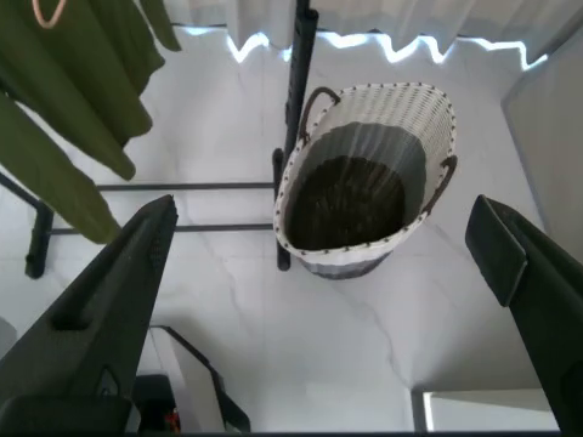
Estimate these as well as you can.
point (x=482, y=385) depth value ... 113 cm
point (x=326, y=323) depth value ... 115 cm
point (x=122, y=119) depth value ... 78 cm
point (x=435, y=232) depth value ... 128 cm
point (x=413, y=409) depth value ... 108 cm
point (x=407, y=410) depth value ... 108 cm
